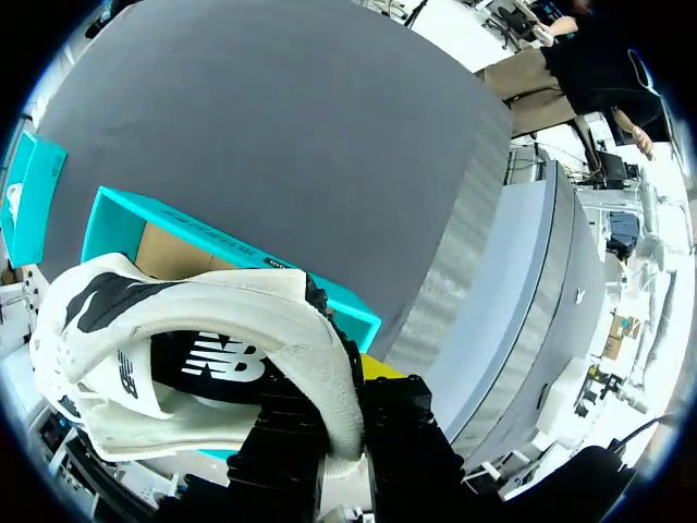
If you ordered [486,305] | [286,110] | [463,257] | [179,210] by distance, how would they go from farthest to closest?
[486,305] → [463,257] → [286,110] → [179,210]

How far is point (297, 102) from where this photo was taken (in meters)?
0.307

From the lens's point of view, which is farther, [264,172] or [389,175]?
[389,175]

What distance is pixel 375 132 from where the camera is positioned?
0.345m

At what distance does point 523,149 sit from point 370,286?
1.644 metres

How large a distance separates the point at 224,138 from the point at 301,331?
1.162 feet

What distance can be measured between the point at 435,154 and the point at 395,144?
0.084m

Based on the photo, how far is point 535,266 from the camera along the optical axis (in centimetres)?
54.4

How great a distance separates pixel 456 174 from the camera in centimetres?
39.3

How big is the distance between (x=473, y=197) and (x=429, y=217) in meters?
0.127

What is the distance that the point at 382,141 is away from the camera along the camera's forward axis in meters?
0.350

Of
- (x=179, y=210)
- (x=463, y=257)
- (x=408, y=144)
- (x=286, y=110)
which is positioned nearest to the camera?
(x=179, y=210)

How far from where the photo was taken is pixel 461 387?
24.44 inches

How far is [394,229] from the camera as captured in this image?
0.373 meters

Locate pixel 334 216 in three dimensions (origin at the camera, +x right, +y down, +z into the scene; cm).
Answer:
(-1.8, -7.7, 34.7)

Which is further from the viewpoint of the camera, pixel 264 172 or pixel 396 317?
pixel 396 317

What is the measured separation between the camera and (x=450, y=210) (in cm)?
39.8

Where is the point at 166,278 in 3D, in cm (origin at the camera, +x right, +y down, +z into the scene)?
(-28.9, 1.8, 28.5)

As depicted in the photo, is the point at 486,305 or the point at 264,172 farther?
the point at 486,305

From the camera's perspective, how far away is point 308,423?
0.217ft

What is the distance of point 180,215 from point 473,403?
33.50 inches

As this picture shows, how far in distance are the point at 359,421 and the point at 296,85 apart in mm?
445

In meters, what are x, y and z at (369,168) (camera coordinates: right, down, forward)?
(0.037, -0.161, 0.351)
